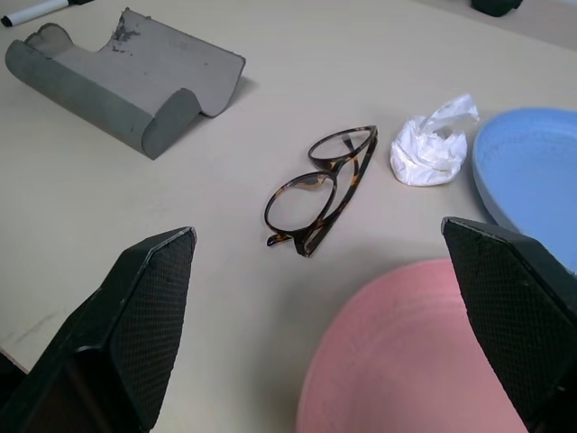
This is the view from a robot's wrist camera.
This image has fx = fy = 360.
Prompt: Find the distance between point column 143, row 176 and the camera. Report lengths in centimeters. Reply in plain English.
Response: The distance between the lens and point column 143, row 176 is 25.0 cm.

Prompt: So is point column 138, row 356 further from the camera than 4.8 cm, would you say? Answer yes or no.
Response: Yes.

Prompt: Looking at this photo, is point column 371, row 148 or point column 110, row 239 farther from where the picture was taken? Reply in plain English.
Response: From the camera's viewpoint, the farther of point column 371, row 148 and point column 110, row 239 is point column 371, row 148.

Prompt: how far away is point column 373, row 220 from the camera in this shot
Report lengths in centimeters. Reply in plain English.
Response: The camera sees point column 373, row 220 at a depth of 24.5 cm.

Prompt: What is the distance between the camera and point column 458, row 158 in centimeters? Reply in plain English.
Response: Point column 458, row 158 has a depth from the camera of 26.9 cm.

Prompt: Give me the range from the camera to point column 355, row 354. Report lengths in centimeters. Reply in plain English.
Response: The depth of point column 355, row 354 is 18.2 cm.

